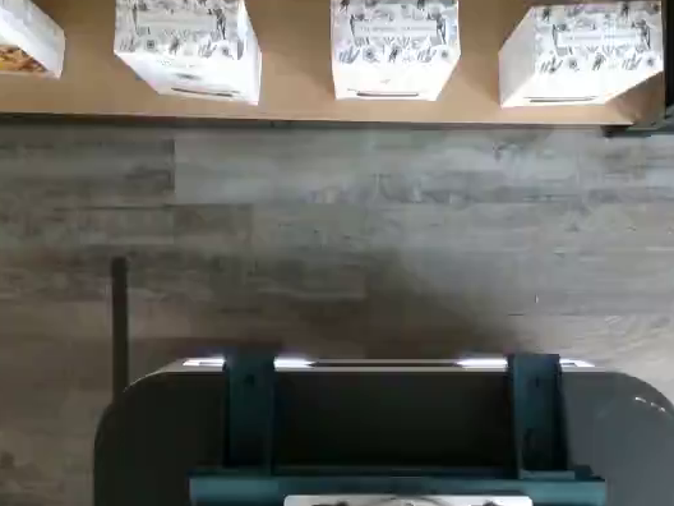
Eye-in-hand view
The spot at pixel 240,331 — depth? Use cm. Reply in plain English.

I'd say 98.9 centimetres.

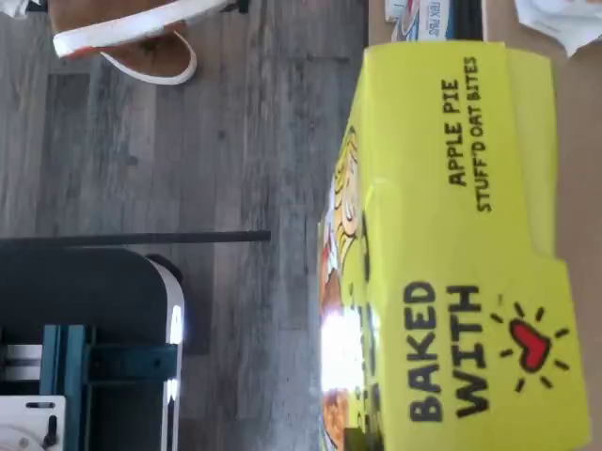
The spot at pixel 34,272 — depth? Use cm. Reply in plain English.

I'd say 68.0 centimetres.

